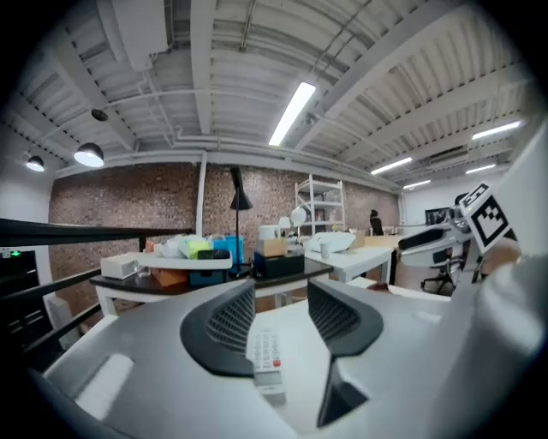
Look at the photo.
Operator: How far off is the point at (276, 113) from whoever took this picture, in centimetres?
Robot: Close to 200.0 centimetres.
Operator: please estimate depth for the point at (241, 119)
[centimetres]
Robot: That's 208.8 centimetres.
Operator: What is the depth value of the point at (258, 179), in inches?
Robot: Looks like 111.5 inches.
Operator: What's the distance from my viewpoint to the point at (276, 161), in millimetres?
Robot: 3015 millimetres, roughly.
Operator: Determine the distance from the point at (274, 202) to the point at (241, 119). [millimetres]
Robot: Estimated: 1839 millimetres.
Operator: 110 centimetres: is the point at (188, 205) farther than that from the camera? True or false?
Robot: true
